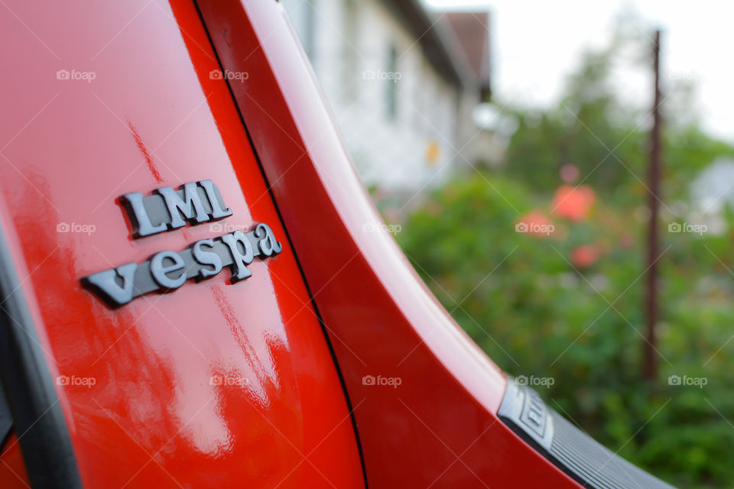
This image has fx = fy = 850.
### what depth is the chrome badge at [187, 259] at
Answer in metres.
0.398 m.

